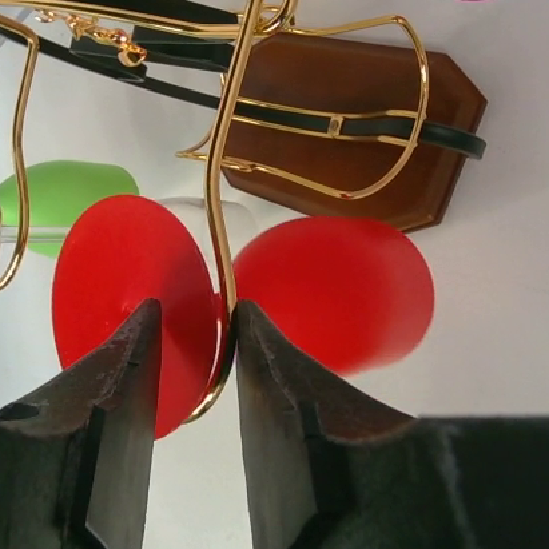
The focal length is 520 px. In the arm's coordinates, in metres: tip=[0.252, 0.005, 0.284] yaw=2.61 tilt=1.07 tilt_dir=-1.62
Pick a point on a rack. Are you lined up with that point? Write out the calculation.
Rack: pixel (359, 102)
Where the gripper would land if it went straight down: (196, 307)
Offset right in the picture: about -0.062 m (measured in the arm's xy plane; from this camera angle, the point appears right of the landing spot)
Offset up in the picture: about 0.126 m
Picture right, in the arm's axes = (cos(yaw), sin(yaw)) = (cos(2.61), sin(2.61)) = (-0.862, 0.507)
Picture up, in the arm's axes = (-sin(yaw), cos(yaw)) = (-0.507, -0.862)
Move = offset right * picture right + offset up * picture up = -0.062 * (-0.862, 0.507) + 0.126 * (-0.507, -0.862) = (-0.010, -0.140) m
Goal = tip + move = (0.252, 0.005) + (-0.010, -0.140) = (0.242, -0.135) m
Distance to move = sqrt((-0.010)^2 + (-0.140)^2) = 0.140 m
Lined up (within 0.02 m)? 0.140 >= 0.02, so no
